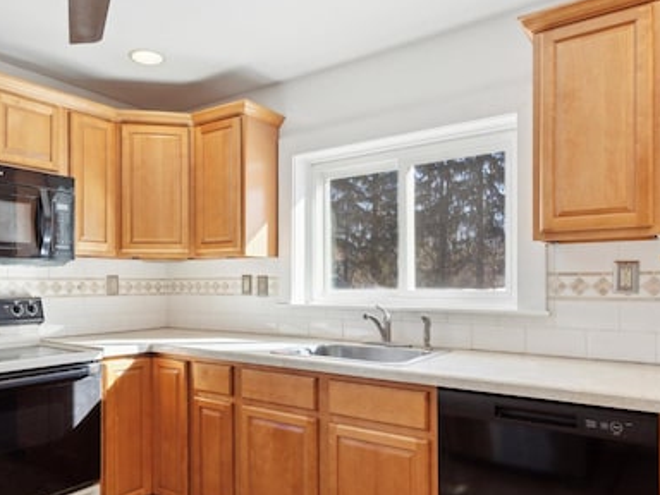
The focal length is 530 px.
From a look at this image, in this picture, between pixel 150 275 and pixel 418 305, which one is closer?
pixel 418 305

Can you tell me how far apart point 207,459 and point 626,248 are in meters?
1.96

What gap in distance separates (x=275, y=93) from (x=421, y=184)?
41.1 inches

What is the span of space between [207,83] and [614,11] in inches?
81.7

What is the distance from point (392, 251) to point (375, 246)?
11 cm

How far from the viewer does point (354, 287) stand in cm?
294

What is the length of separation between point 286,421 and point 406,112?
5.15ft

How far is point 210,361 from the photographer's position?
7.76 ft

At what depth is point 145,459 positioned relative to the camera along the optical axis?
2.51 meters

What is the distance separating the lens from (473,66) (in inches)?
97.6

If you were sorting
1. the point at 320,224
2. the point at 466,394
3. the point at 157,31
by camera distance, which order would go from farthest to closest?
1. the point at 320,224
2. the point at 157,31
3. the point at 466,394

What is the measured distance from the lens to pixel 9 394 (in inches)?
77.3

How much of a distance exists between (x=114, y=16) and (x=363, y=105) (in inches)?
49.3

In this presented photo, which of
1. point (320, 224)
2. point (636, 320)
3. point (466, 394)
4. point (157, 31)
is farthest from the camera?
point (320, 224)

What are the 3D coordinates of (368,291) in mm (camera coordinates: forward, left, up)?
(2870, -199, -242)

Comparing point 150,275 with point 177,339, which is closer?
point 177,339

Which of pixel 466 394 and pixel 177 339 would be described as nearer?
pixel 466 394

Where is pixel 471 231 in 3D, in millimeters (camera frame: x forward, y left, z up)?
(2601, -667, 72)

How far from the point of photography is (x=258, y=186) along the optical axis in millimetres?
2928

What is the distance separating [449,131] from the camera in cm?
256

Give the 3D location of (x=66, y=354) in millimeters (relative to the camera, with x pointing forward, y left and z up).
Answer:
(2200, 1163, -473)

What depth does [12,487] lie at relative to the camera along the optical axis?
1955 mm

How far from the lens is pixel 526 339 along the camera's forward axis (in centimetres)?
227
